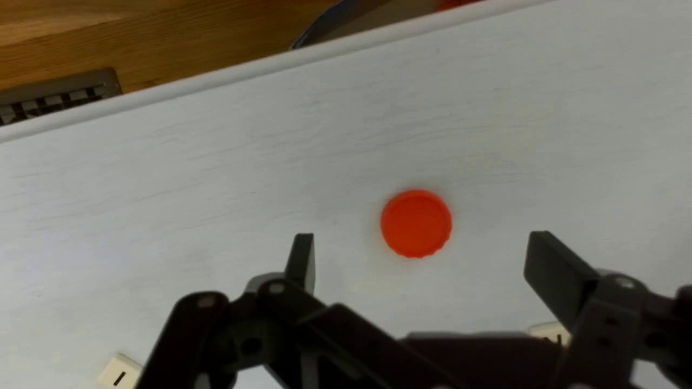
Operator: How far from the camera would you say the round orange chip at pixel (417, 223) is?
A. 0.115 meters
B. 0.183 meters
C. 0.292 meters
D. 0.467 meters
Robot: B
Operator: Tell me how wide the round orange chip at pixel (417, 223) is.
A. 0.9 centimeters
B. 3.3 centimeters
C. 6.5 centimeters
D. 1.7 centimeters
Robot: B
